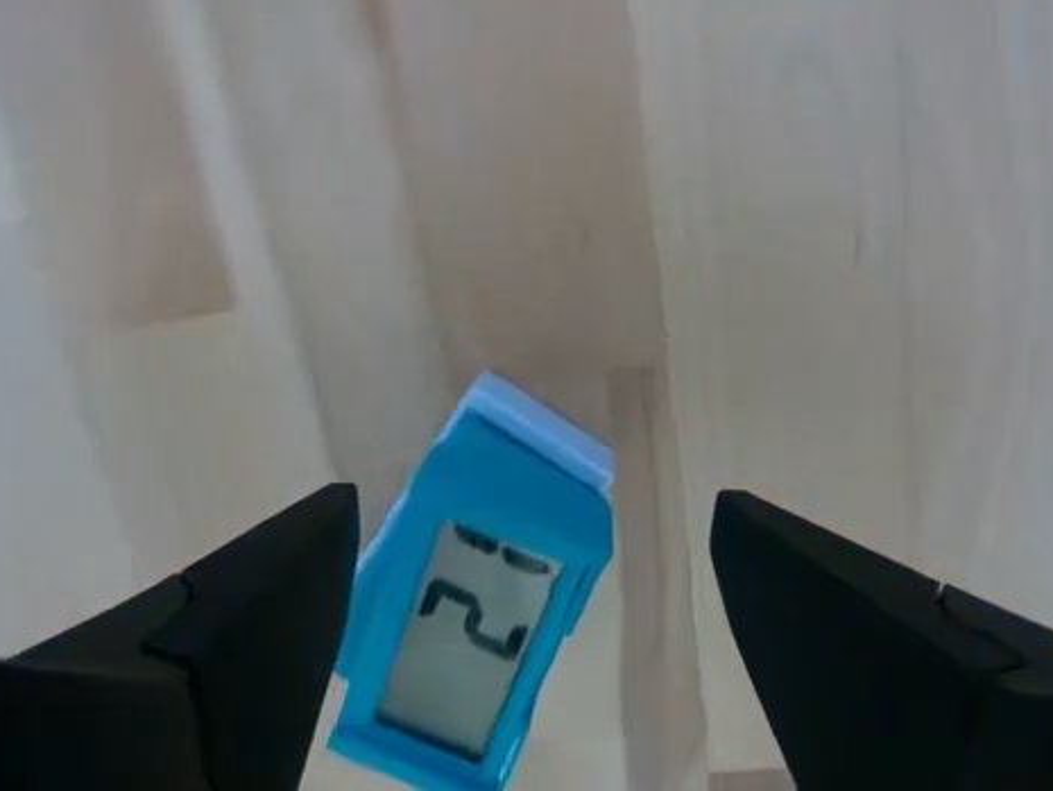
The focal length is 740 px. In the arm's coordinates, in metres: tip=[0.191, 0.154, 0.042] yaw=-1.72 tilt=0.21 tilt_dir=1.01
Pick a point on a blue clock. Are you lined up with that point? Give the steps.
Blue clock: pixel (490, 551)
Spot straight below the gripper: (547, 461)
Gap right in the picture ≈ -0.007 m
Gap up in the picture ≈ -0.011 m
Picture right, in the arm's axes = (cos(yaw), sin(yaw)) = (cos(-1.72), sin(-1.72)) = (-0.149, -0.989)
Picture up, in the arm's axes = (-sin(yaw), cos(yaw)) = (0.989, -0.149)
Move = gap right × picture right + gap up × picture up = -0.007 × (-0.149, -0.989) + (-0.011) × (0.989, -0.149) = (-0.010, 0.009) m
Target = tip + move = (0.191, 0.154) + (-0.010, 0.009) = (0.181, 0.163) m
Length of the move = √((-0.010)² + 0.009²) = 0.013 m
Lined up (within 0.02 m)? 0.013 < 0.02, so yes
